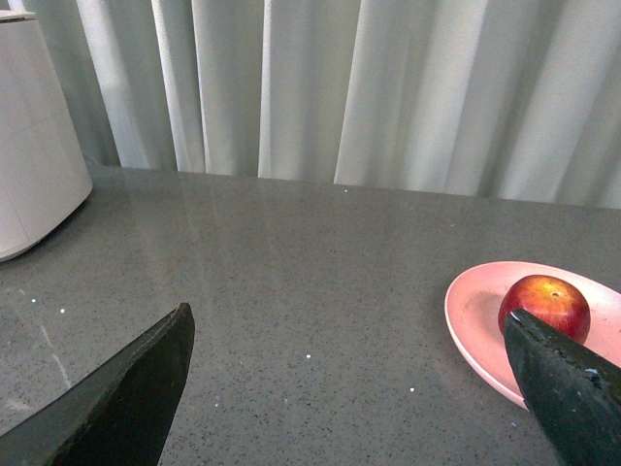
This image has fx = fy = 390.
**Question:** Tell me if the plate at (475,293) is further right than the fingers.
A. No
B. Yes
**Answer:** B

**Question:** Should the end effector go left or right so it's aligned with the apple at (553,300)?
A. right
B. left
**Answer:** A

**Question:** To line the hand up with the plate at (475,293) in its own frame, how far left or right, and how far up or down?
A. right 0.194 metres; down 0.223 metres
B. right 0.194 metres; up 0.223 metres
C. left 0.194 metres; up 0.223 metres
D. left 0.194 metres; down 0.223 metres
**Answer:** A

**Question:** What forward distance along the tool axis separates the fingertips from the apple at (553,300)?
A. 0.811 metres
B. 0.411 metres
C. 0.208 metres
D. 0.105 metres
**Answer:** C

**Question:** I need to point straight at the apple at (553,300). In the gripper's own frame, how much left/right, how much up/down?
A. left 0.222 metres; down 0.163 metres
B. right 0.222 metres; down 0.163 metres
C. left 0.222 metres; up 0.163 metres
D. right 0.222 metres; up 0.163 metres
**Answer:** B

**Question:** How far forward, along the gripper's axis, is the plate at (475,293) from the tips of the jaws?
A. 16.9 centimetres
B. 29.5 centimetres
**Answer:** B

